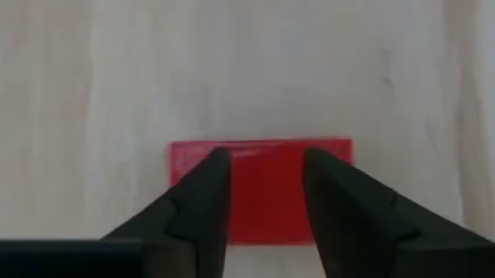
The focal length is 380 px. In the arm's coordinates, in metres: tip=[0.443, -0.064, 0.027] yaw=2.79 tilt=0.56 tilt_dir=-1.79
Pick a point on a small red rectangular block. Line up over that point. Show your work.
Small red rectangular block: at (263, 197)
Where the gripper would land: (263, 161)
Error right in the picture ≈ 0.000 m
Error up in the picture ≈ -0.011 m
Picture right, in the arm's axes = (cos(yaw), sin(yaw)) = (cos(2.79), sin(2.79)) = (-0.939, 0.344)
Picture up, in the arm's axes = (-sin(yaw), cos(yaw)) = (-0.344, -0.939)
Move = error right × picture right + error up × picture up = 0.000 × (-0.939, 0.344) + (-0.011) × (-0.344, -0.939) = (0.004, 0.010) m
Goal = tip + move = (0.443, -0.064) + (0.004, 0.010) = (0.447, -0.054) m
Length of the move = √(0.004² + 0.010²) = 0.011 m
Already lined up (within 0.02 m)? 0.011 < 0.02, so yes
